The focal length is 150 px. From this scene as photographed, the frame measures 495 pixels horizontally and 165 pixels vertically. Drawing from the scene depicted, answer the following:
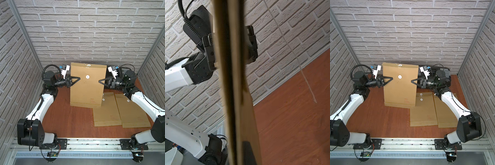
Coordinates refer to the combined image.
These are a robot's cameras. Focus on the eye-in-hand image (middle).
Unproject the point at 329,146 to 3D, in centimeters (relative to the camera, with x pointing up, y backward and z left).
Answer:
(-15.6, -42.7, -21.8)

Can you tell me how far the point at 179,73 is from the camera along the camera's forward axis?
0.370 m

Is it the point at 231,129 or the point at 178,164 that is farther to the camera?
the point at 178,164

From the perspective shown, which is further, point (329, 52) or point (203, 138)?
point (329, 52)

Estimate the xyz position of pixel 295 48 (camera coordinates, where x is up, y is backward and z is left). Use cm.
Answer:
(16.0, -72.8, -23.4)

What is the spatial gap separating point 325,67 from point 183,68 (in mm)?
538

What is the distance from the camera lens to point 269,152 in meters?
0.541

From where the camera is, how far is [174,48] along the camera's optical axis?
0.679 m

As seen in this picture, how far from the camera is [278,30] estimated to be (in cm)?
67.9

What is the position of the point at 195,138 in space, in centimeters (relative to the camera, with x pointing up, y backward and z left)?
(-17.7, -53.5, 18.2)

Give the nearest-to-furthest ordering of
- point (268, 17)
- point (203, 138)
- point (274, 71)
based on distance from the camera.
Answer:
point (203, 138) → point (268, 17) → point (274, 71)

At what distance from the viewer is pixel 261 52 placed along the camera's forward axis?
71.6 centimetres

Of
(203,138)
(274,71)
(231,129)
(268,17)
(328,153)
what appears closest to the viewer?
(231,129)

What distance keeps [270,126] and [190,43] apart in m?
0.489

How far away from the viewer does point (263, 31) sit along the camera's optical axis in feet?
2.207

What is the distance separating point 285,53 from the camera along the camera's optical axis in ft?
2.402

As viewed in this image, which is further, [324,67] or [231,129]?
[324,67]

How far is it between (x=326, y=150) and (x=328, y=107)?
0.420ft

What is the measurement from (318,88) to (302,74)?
120 millimetres

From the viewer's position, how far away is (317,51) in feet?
2.453

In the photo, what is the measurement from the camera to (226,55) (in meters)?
0.063

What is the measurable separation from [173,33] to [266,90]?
1.706 feet

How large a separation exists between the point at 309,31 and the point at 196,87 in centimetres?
62.5
